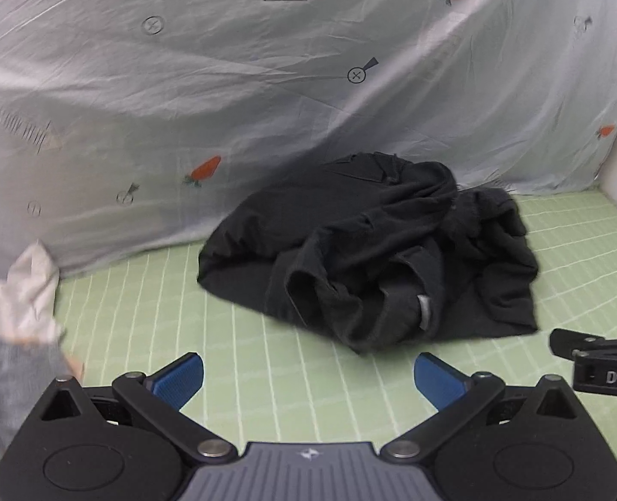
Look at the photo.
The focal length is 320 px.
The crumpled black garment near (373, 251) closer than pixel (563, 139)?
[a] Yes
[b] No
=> a
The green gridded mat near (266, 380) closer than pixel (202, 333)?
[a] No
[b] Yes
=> b
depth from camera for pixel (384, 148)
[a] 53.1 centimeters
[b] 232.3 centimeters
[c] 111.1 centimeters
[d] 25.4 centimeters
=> a
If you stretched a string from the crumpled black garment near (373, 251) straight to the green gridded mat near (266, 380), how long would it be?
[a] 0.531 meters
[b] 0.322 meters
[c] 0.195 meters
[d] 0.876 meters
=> c
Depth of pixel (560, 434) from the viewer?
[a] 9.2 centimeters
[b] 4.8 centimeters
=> b
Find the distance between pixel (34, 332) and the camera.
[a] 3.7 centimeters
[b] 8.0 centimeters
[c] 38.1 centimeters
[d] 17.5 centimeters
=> c
